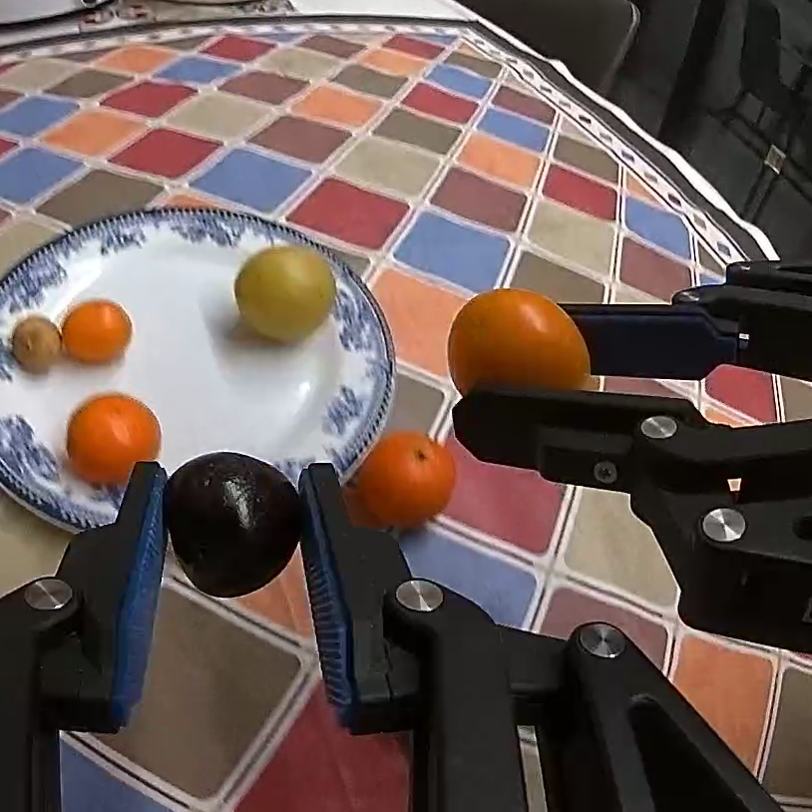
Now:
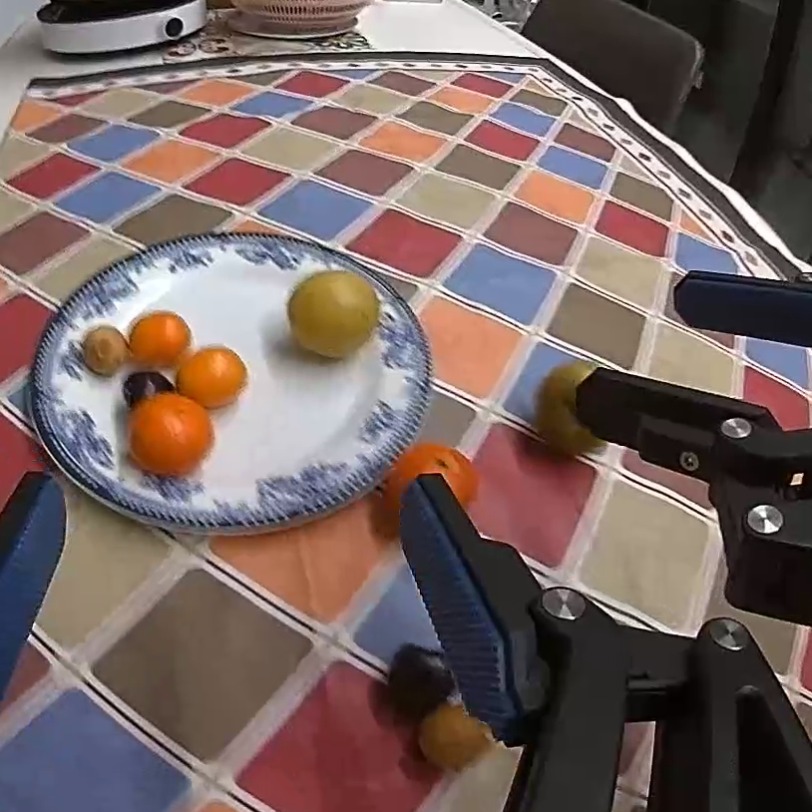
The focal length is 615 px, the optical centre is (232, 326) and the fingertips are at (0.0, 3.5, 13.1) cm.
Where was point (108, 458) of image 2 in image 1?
[51, 469]
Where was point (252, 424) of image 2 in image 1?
[204, 420]
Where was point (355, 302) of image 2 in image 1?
[309, 281]
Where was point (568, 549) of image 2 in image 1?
[553, 534]
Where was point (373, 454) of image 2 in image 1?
[341, 446]
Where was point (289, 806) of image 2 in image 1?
out of view
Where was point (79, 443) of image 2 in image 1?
[17, 454]
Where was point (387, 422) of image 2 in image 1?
[352, 410]
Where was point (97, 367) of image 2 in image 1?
[29, 365]
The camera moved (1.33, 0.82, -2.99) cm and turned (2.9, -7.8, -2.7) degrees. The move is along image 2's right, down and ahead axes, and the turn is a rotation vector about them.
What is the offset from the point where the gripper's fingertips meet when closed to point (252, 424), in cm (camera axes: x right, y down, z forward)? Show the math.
In image 1: (204, 420)
Lens distortion: small
Corrected for the turn = (204, 420) rotated by (-2.9, 7.8, 2.7) degrees = (283, 453)
Parallax in x = 283 - 252 = 31 px
Pixels from centre = 283 - 232 = 51 px
Depth = (focal length × move right - pixels from centre × move ahead) / parallax = (615 × 1.33 - 51 × (-2.99)) / 31 = (817.95 - (-152.49)) / 31 = 970.44 / 31 = 31.3 cm
Right of the camera = (x - centre x) × depth / focal length = (252 - 232) × 31.3 / 615 = 1.0 cm
Down from the camera = (y - centre y) × depth / focal length = (424 - 326) × 31.3 / 615 = 5.0 cm
Offset = (right, down, depth) - fingertips = (1.0, 5.0, 31.3) - (0.0, 3.5, 13.1) = (1.0, 1.5, 18.2) cm
Is that point where the fingertips would close? no
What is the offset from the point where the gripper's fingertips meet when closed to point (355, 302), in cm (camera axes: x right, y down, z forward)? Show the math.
In image 1: (309, 281)
Lens distortion: small
Corrected for the turn = (309, 281) rotated by (-2.9, 7.8, 2.7) degrees = (397, 317)
Parallax in x = 397 - 355 = 42 px
Pixels from centre = 397 - 232 = 165 px
Depth = (focal length × move right - pixels from centre × move ahead) / parallax = (615 × 1.33 - 165 × (-2.99)) / 42 = (817.95 - (-493.35)) / 42 = 1311.3 / 42 = 31.2 cm
Right of the camera = (x - centre x) × depth / focal length = (355 - 232) × 31.2 / 615 = 6.2 cm
Down from the camera = (y - centre y) × depth / focal length = (302 - 326) × 31.2 / 615 = -1.2 cm
Offset = (right, down, depth) - fingertips = (6.2, -1.2, 31.2) - (0.0, 3.5, 13.1) = (6.2, -4.7, 18.1) cm
Is that point where the fingertips would close? no
